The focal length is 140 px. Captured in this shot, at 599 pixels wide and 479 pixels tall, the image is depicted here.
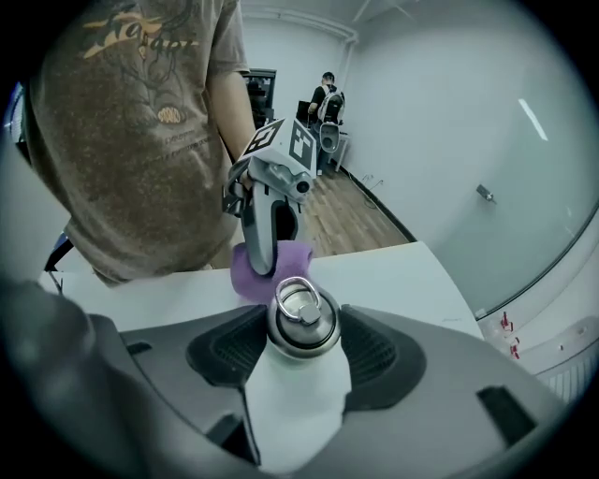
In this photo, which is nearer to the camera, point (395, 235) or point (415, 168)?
point (415, 168)

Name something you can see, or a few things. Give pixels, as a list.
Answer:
- drink container (301, 375)

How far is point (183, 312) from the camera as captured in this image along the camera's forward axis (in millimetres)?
181

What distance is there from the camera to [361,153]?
2271mm

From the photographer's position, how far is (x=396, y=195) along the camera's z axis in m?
1.739

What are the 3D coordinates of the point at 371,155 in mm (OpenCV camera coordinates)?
(1150, -1392, 2060)

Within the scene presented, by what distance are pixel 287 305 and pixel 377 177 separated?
8.197 ft

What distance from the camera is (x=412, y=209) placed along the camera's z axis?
1528 mm

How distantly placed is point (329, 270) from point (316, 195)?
2.082 metres

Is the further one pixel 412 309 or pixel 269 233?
pixel 412 309

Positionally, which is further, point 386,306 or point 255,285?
point 386,306

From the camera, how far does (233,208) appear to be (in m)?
0.196

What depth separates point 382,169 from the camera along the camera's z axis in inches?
74.95

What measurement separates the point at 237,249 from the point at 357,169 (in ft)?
9.383

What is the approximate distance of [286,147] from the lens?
14.8 cm

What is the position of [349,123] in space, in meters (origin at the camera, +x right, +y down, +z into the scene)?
(0.973, -2.385, 2.405)

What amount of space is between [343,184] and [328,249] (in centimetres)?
170.9

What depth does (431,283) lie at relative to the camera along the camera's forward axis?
11.07 inches
